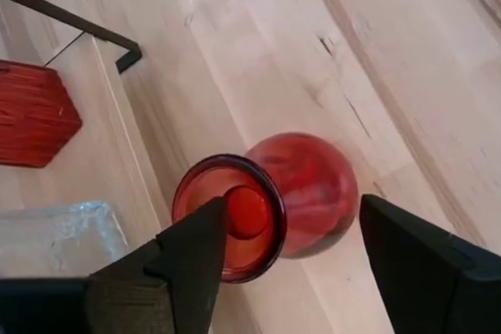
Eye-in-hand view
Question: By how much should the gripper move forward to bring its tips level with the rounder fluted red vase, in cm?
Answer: 2.4

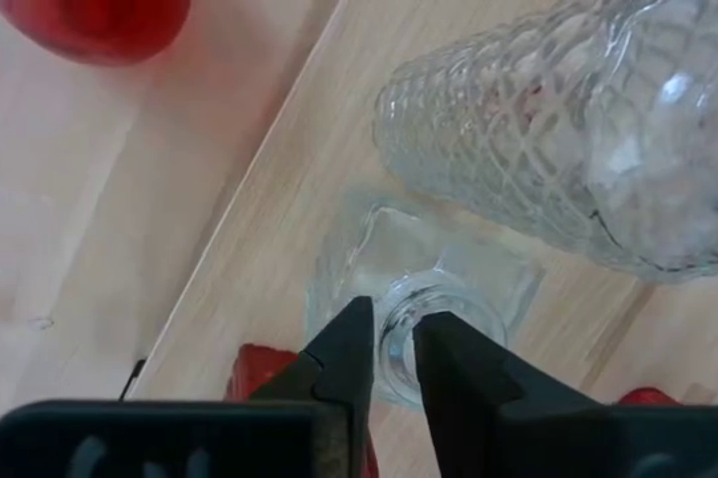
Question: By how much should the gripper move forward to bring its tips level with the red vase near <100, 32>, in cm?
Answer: 6.0

